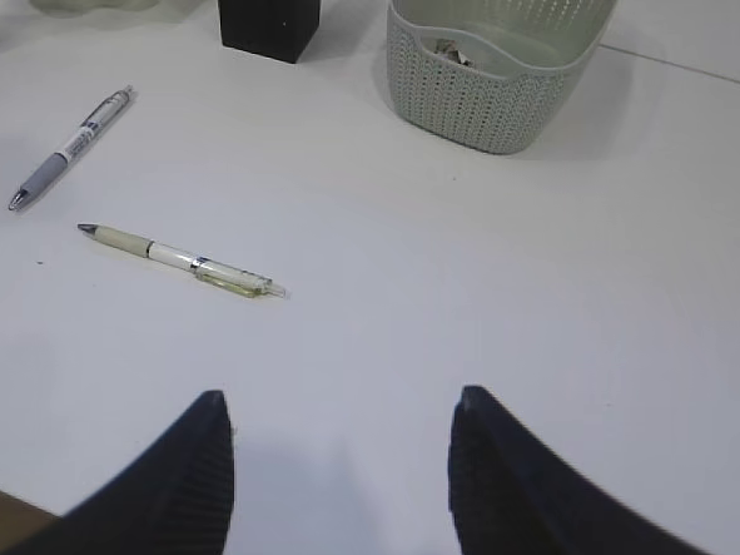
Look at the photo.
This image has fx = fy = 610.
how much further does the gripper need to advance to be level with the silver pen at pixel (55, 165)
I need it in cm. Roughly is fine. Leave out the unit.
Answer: 35
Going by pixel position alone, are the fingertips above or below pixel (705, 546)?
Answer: above
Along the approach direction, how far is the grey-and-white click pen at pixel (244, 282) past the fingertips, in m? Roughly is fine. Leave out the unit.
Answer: 0.26
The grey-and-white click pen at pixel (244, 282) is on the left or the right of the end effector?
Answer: left
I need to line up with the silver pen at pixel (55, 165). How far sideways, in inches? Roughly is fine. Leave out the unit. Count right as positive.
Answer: -8
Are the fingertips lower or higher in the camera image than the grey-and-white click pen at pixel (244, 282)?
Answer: lower
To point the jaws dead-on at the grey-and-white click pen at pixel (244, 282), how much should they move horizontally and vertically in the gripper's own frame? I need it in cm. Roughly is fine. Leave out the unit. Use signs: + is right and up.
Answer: [-6, -10]
